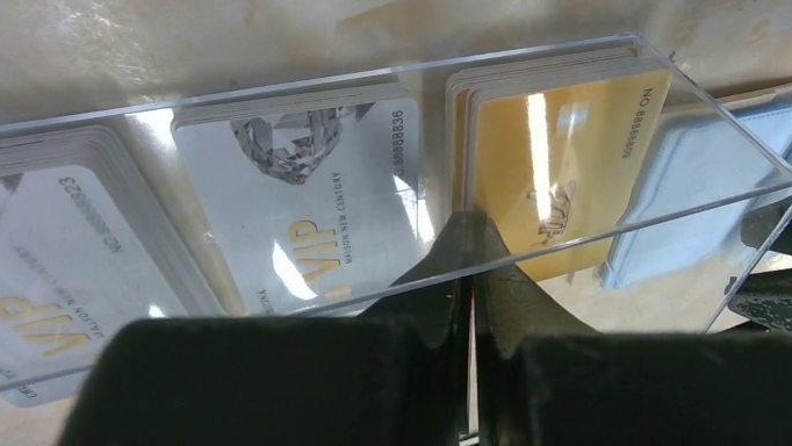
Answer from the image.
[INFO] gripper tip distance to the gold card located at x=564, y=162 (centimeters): 3.4
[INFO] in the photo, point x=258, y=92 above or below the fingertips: above
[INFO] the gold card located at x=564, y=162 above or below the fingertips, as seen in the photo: above
